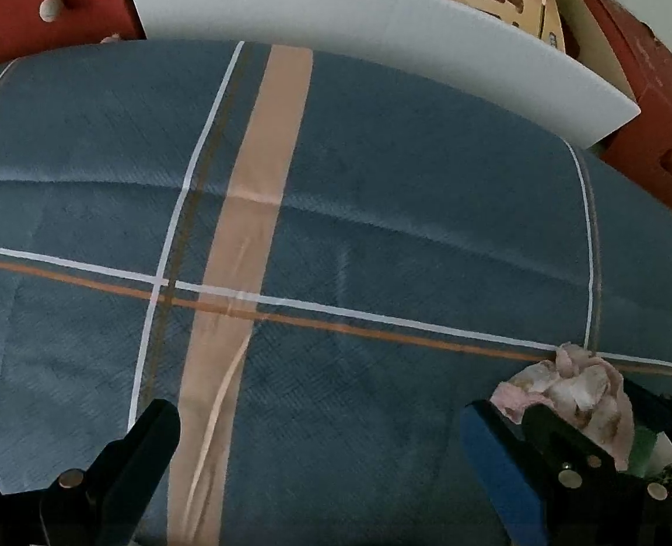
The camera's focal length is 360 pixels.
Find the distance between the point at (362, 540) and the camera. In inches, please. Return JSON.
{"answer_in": 4.9}

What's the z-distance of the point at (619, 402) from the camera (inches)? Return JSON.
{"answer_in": 4.6}

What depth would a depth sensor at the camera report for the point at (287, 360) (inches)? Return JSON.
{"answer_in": 5.4}

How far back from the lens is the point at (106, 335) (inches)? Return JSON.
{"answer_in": 5.0}

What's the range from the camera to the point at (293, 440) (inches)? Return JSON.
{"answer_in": 5.1}

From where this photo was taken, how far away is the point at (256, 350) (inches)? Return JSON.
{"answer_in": 5.4}

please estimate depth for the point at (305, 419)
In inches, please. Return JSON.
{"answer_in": 5.3}

